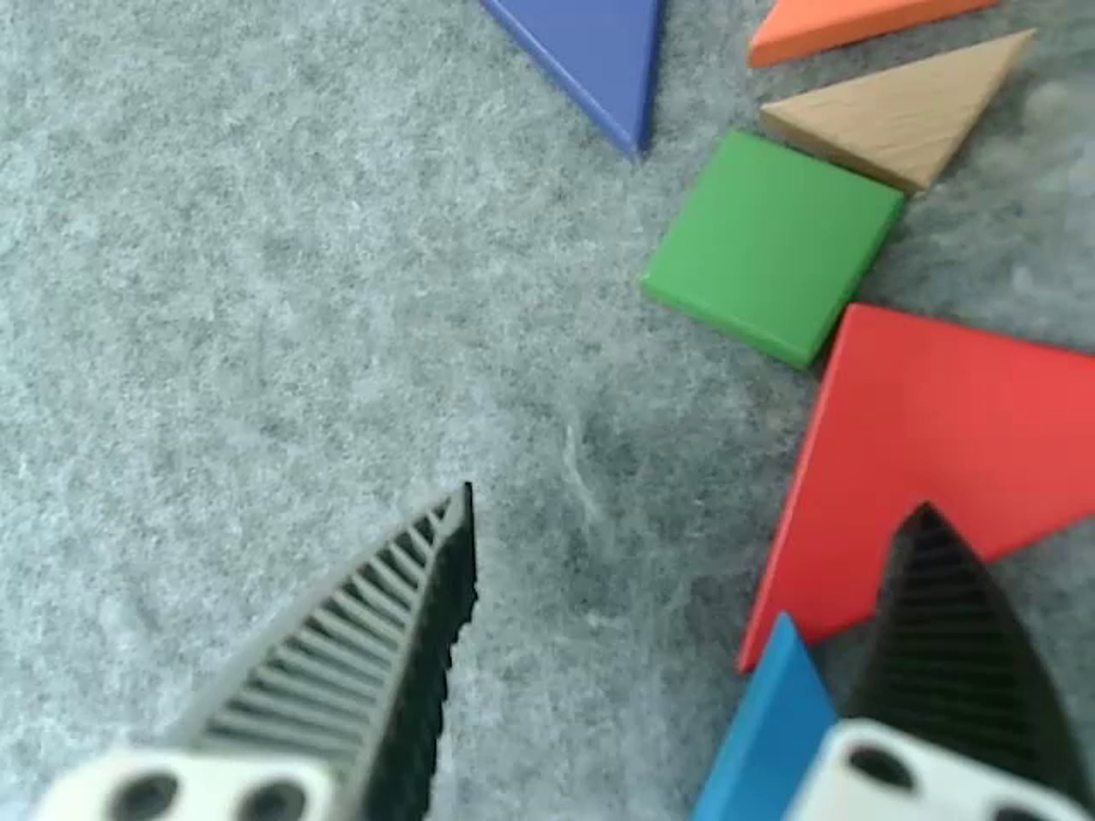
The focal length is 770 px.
### How far does the green square lie from the point of view of this shot? I need it in millimetres. Just the number.
141

### How much distance separates the camera from the red triangle? I need it in millimetres. Just the number.
127

### Next, the distance between the green square at column 779, row 240 and the red triangle at column 958, row 464. I need it in millimetres. Just the number.
49

### the green square how wide
I need it in millimetres. Just the number.
34

